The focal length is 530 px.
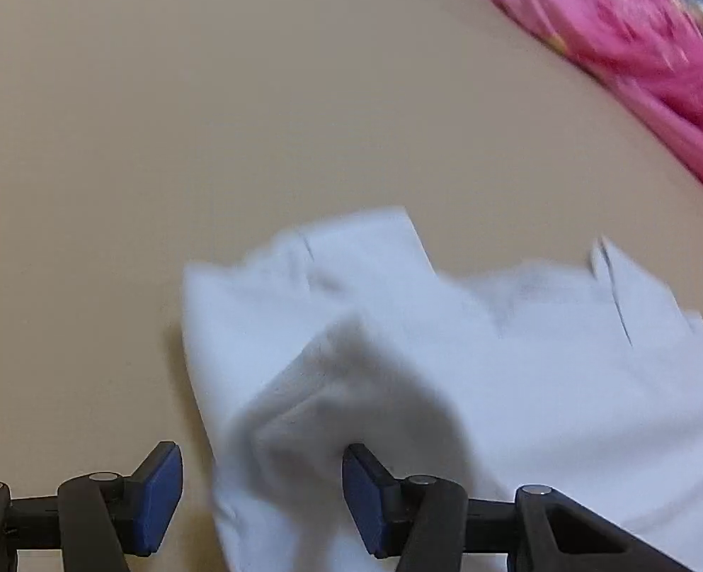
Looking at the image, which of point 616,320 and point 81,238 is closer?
point 81,238

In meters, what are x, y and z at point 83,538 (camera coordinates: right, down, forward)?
(-0.042, 0.041, 0.070)

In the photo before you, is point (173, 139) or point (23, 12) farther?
point (23, 12)

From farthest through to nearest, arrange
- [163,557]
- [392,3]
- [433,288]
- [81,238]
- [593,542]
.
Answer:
[392,3] > [433,288] > [81,238] > [163,557] > [593,542]

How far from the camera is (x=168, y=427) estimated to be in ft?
0.671

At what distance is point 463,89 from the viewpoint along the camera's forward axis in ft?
2.021

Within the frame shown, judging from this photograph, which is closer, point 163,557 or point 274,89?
point 163,557

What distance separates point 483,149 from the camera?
51.3 cm

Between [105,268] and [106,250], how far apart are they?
0.044 feet

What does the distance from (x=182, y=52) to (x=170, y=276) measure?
0.286m

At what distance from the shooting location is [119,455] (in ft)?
0.619

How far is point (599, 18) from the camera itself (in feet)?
3.388

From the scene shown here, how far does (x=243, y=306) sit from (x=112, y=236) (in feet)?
0.310

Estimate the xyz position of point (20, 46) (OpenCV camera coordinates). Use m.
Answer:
(-0.285, -0.225, 0.373)

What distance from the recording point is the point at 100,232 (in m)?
0.262

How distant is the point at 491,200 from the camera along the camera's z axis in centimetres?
44.6

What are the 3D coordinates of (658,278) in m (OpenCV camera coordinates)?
(0.330, -0.014, 0.497)

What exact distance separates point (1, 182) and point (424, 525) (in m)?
0.300

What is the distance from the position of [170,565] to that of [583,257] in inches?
16.45

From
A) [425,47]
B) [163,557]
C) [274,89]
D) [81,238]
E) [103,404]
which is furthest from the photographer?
[425,47]

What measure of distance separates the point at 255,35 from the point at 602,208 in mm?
421

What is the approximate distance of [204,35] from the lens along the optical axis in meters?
0.481

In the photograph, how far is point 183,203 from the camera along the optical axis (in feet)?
0.988
